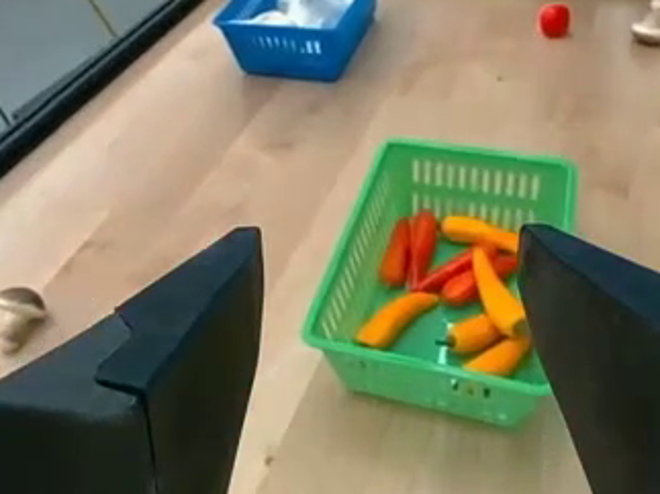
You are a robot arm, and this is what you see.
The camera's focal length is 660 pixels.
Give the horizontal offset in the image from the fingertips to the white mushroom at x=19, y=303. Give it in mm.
left: 191 millimetres
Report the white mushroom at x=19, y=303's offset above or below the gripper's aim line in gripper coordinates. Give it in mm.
down: 161 millimetres
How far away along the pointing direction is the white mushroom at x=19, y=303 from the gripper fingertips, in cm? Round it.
23 centimetres
